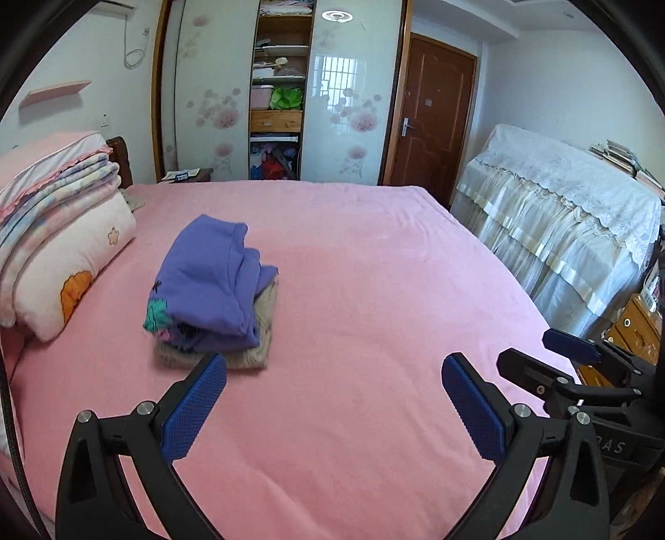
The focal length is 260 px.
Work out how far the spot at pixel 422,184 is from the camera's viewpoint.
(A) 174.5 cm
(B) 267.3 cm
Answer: (B) 267.3 cm
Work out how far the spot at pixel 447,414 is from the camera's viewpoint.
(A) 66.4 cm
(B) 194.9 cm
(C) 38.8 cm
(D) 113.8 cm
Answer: (C) 38.8 cm
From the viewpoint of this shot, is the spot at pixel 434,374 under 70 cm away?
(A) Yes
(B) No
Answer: (A) Yes
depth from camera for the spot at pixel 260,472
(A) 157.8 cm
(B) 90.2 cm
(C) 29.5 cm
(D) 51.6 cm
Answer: (C) 29.5 cm
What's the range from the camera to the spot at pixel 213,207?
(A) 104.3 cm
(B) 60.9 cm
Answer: (A) 104.3 cm
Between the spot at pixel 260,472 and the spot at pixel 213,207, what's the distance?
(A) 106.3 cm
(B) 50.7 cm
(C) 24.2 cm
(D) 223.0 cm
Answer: (A) 106.3 cm
